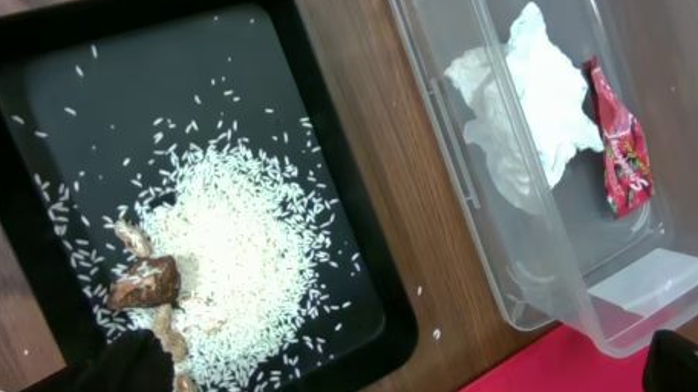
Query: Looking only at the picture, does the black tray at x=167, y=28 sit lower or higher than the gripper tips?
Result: In the picture, the black tray at x=167, y=28 appears higher than the gripper tips.
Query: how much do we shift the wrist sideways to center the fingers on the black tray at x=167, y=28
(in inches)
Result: 6.0 inches to the left, approximately.
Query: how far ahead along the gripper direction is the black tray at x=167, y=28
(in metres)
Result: 0.254 metres along the approach axis.
